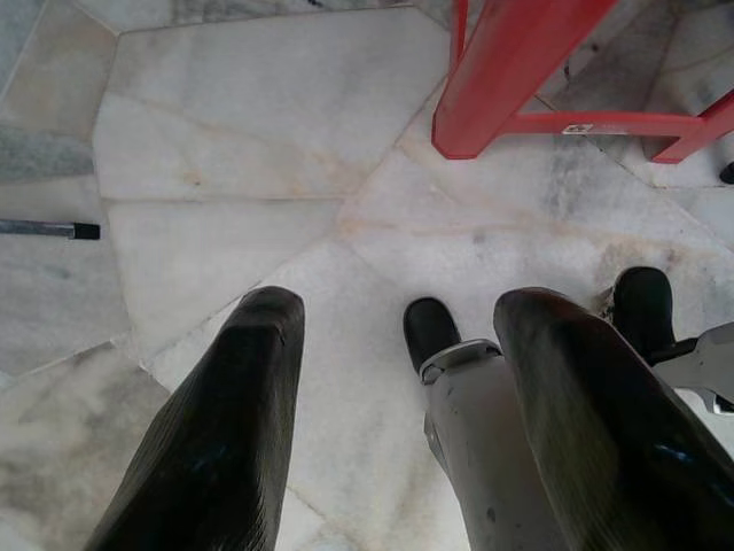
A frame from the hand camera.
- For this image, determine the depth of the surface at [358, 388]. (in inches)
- 25.1 inches
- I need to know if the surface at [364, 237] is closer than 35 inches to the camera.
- Yes
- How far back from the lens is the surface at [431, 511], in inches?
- 25.1 inches
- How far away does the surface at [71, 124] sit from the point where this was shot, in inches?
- 25.2 inches
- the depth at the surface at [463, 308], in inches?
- 25.1 inches
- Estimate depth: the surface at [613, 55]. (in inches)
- 24.4 inches
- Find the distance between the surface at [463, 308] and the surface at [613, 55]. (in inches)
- 15.2 inches
